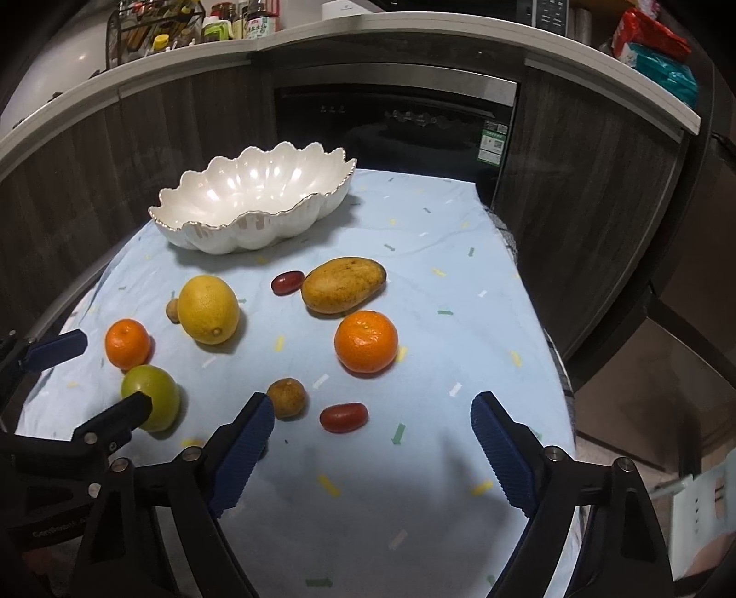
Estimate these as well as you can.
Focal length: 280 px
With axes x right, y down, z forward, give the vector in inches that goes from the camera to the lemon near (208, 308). (-4.8, -0.2, 7.3)
